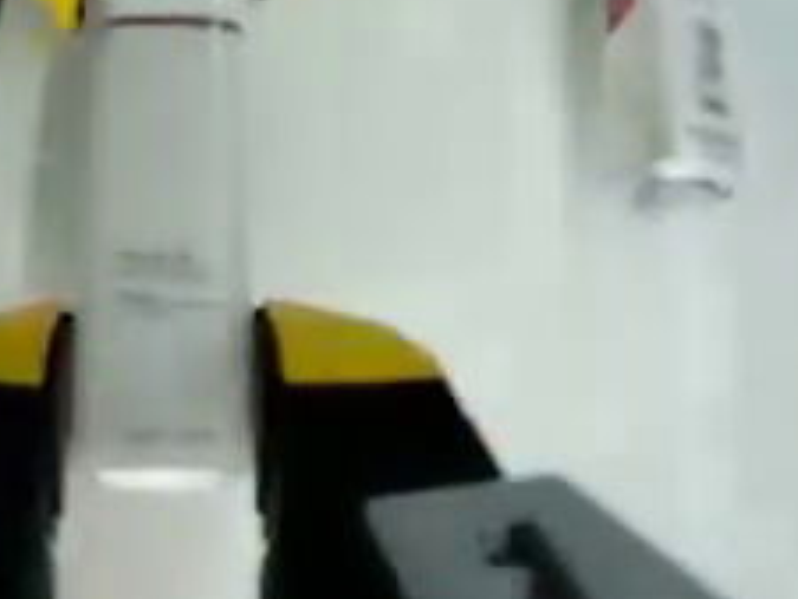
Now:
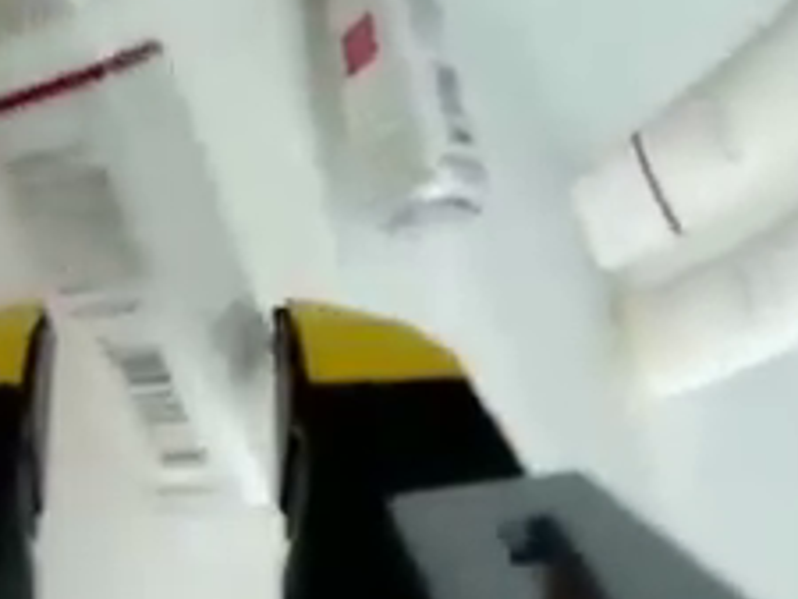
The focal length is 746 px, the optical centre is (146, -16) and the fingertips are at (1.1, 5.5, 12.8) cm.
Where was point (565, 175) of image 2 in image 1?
out of view
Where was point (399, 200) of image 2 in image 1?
[641, 173]
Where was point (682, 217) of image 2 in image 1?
out of view
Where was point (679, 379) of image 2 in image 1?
out of view
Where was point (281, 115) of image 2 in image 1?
[533, 70]
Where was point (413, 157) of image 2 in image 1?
[659, 126]
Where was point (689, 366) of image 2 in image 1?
out of view
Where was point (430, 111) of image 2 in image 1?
[682, 75]
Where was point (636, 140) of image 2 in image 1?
out of view
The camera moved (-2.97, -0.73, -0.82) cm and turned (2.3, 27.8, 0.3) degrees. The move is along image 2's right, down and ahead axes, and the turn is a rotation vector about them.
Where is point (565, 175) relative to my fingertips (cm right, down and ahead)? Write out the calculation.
In image 1: out of view, so can't triangulate
Estimated depth: about 23.6 cm
Right of the camera: about 15.4 cm
Down from the camera: about 7.0 cm
Offset = (right, down, depth) - fingertips = (15.4, 7.0, 23.6) - (1.1, 5.5, 12.8) = (14.3, 1.5, 10.8) cm
Between the fingers? no
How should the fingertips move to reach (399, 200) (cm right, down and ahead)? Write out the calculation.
In image 1: (641, 173)
Lens distortion: too large to triangulate
Estimated depth: about 17.6 cm
Right of the camera: about 6.4 cm
Down from the camera: about 5.5 cm
Offset = (right, down, depth) - fingertips = (6.4, 5.5, 17.6) - (1.1, 5.5, 12.8) = (5.3, 0.0, 4.8) cm
Between the fingers? no
